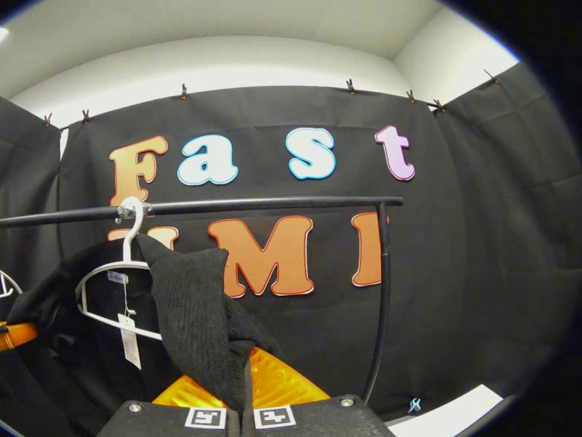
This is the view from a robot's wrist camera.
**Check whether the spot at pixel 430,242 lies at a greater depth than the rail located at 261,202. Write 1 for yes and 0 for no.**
1

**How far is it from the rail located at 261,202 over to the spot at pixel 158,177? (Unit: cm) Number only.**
73.3

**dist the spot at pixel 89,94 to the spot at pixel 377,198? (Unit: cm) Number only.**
154.5

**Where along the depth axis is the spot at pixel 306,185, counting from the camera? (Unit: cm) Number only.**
92.0

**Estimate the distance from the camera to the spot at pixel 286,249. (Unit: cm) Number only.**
85.9

